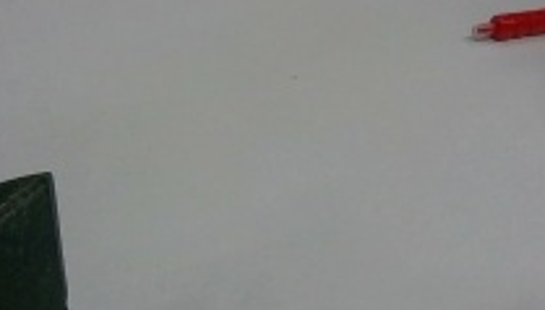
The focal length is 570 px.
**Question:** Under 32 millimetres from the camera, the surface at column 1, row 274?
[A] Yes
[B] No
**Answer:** B

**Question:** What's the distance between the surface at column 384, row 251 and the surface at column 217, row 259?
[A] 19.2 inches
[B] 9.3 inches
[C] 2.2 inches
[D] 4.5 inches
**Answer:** C

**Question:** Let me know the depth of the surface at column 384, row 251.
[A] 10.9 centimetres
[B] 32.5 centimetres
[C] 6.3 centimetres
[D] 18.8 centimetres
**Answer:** D

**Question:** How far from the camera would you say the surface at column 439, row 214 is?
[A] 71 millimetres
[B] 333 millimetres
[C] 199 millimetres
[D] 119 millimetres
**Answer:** C

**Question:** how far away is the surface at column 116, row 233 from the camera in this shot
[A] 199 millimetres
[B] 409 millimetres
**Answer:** A

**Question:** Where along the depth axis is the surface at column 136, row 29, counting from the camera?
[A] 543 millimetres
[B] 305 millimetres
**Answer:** B

